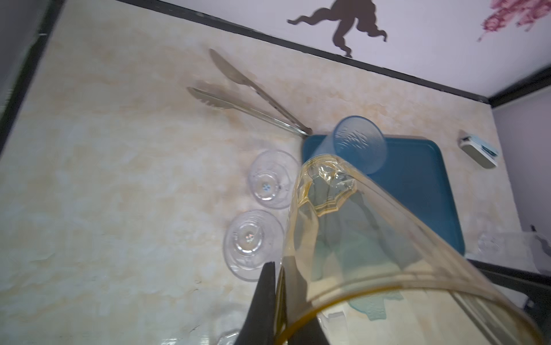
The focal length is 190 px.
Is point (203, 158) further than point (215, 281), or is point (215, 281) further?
point (203, 158)

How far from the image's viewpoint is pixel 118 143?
0.310m

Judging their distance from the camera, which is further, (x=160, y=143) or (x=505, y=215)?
(x=505, y=215)

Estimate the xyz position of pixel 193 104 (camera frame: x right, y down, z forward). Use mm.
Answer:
(-156, -106, 358)

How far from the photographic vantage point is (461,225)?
46.4 cm

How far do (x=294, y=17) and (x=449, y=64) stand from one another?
0.459 metres

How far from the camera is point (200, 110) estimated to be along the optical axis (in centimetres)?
35.8

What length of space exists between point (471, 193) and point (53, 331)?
2.730ft

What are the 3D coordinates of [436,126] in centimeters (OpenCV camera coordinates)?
(42.9, -9.7, 52.0)

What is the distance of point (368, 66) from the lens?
0.522 meters

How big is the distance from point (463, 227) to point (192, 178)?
61.8cm

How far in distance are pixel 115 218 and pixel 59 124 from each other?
0.531ft

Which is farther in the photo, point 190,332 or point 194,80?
point 194,80

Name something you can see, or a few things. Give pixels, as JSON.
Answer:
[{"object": "amber glass", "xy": [358, 238]}]

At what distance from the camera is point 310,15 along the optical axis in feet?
1.386

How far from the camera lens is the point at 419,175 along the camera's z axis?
0.461 m

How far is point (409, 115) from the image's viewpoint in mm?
502

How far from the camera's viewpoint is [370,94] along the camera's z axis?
48.1 centimetres
